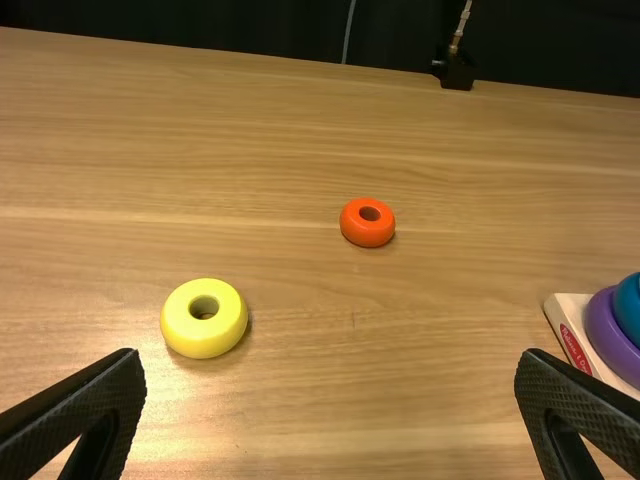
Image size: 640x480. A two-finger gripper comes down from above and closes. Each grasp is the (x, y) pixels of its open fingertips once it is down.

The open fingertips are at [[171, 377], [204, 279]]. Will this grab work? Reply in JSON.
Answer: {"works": true}

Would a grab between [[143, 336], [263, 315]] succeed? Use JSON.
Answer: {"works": true}

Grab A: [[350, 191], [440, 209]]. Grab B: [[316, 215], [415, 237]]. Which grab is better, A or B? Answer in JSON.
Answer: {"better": "B", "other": "misses"}

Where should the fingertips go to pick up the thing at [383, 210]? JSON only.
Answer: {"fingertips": [[326, 218], [405, 240]]}

